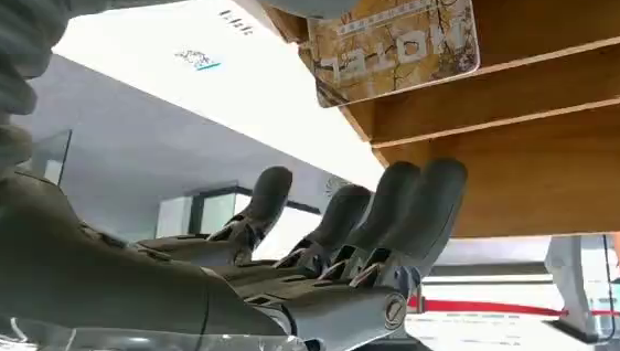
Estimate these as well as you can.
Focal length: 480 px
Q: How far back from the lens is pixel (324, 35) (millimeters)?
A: 152
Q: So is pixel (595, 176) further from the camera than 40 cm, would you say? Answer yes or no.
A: no
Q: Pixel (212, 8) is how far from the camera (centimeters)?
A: 25.0
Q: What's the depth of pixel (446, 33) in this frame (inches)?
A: 5.1
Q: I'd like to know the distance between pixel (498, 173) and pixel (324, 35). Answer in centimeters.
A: 10.6
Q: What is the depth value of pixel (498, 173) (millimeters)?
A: 207
